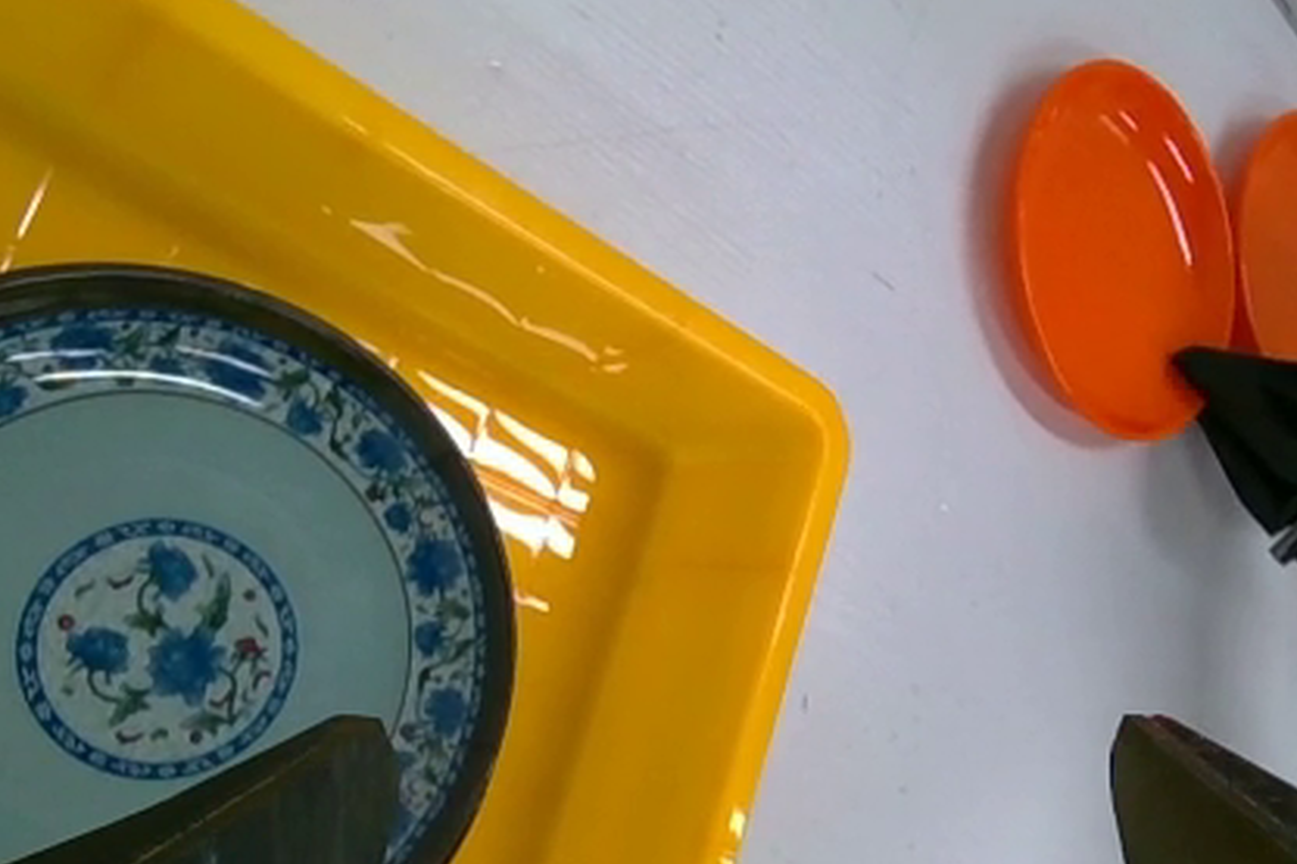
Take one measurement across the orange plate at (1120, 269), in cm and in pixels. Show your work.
Actual size ≈ 14.8 cm
Edge pixels: (1120, 63), (1120, 435)
Size in the image = 435 − 63 = 372 px
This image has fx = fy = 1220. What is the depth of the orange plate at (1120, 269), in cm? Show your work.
Depth = focal length × actual size / size in the image = 1220 × 14.8 / 372 = 48.5 cm
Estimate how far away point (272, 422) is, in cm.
25.8
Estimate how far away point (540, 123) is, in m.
0.333
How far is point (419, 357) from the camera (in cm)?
30.9
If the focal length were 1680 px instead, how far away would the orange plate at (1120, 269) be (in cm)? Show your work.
Depth = focal length × actual size / size in the image = 1680 × 14.8 / 372 = 66.8 cm
